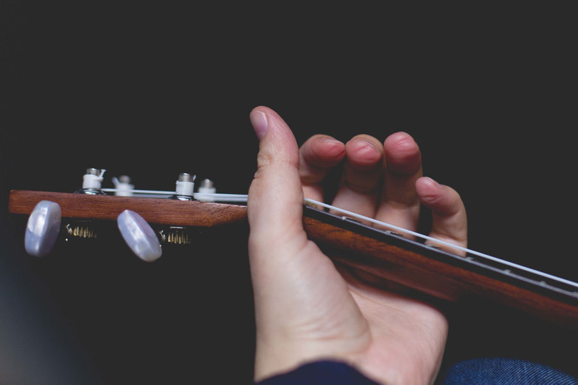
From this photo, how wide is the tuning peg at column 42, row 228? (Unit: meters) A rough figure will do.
approx. 0.01 m
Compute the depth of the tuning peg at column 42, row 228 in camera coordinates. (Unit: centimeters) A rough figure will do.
approx. 13 cm
